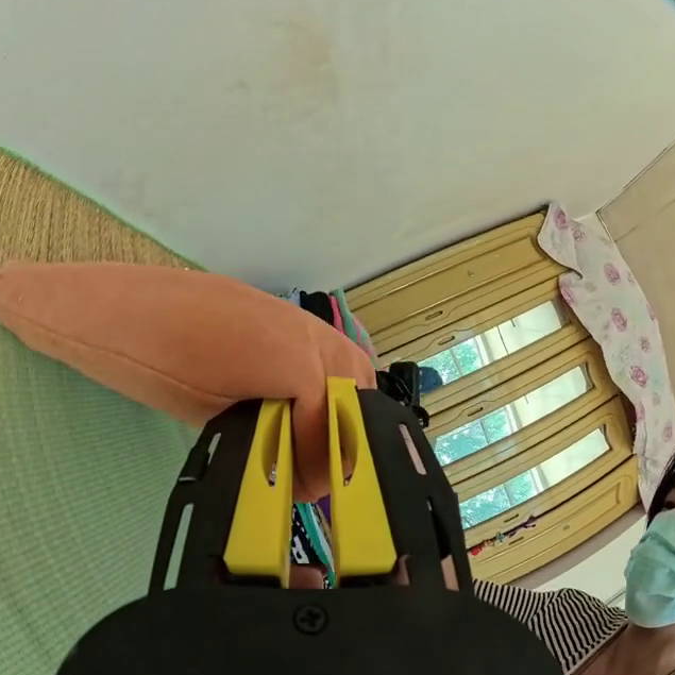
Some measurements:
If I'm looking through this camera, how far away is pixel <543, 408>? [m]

Approximately 1.428 m.

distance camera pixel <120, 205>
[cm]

It's roughly 54.9 cm from the lens.

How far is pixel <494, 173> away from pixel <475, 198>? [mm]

About 168 mm apart.

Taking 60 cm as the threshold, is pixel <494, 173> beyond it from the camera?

yes

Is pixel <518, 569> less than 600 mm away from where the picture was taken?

no

